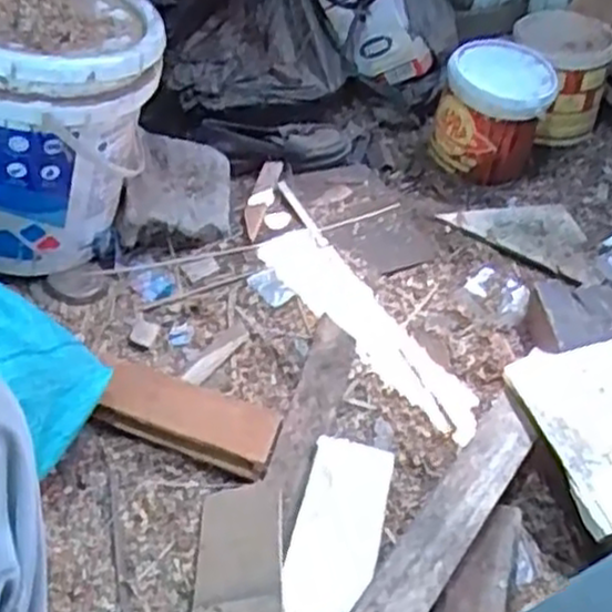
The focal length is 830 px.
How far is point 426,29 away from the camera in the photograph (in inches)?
56.17

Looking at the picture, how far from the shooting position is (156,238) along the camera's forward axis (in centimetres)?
122.9

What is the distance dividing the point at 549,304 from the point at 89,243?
64.0cm

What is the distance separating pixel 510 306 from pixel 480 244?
0.437ft

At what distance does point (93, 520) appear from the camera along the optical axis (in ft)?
2.97

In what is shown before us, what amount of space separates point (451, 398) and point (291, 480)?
0.26 m

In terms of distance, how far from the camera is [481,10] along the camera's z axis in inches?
64.09

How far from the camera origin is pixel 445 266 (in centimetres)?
124.2

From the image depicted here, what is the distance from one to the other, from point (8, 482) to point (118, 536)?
1.745 feet

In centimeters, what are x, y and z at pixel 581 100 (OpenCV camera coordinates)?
(46.4, -34.6, 137.8)

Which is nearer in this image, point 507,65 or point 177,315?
point 177,315

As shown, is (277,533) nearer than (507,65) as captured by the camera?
Yes

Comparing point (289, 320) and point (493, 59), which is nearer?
point (289, 320)

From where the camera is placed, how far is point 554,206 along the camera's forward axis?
4.335ft

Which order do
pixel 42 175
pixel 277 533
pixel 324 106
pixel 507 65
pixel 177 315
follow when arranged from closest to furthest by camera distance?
pixel 277 533 → pixel 42 175 → pixel 177 315 → pixel 507 65 → pixel 324 106

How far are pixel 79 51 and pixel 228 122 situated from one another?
458mm

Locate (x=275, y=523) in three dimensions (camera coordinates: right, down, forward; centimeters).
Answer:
(-3.3, 23.2, 90.0)

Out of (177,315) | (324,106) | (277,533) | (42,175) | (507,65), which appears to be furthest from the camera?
(324,106)

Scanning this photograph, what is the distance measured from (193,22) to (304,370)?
0.74 metres

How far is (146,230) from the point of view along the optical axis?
1212 millimetres

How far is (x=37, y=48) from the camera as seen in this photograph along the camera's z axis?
948 millimetres

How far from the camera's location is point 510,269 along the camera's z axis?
1.23m

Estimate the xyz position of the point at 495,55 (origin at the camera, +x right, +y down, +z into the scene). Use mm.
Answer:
(302, -399, 1302)
